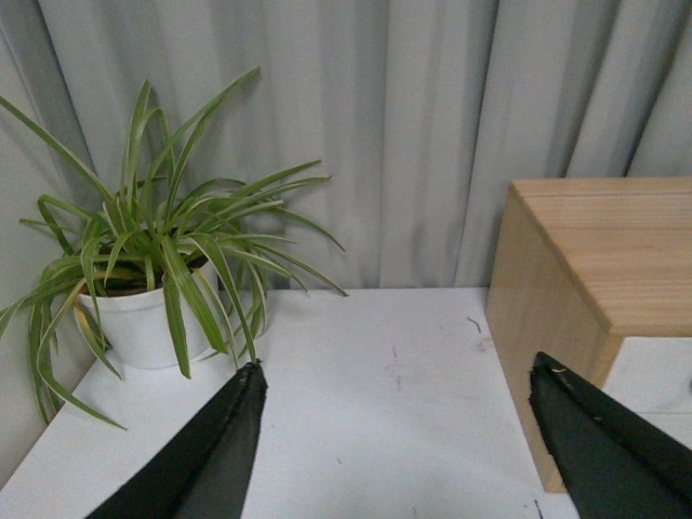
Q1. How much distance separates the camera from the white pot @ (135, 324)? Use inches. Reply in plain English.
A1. The range from the camera to the white pot @ (135, 324) is 19.1 inches.

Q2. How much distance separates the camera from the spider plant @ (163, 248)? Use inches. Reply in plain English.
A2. The range from the camera to the spider plant @ (163, 248) is 18.0 inches.

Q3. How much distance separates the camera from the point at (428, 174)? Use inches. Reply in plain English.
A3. The range from the camera to the point at (428, 174) is 22.0 inches.

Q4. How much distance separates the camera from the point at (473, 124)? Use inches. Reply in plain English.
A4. The range from the camera to the point at (473, 124) is 20.7 inches.

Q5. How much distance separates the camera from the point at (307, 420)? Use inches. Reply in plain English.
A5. The range from the camera to the point at (307, 420) is 18.8 inches.

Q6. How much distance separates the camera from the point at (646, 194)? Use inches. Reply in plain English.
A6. The range from the camera to the point at (646, 194) is 17.7 inches.

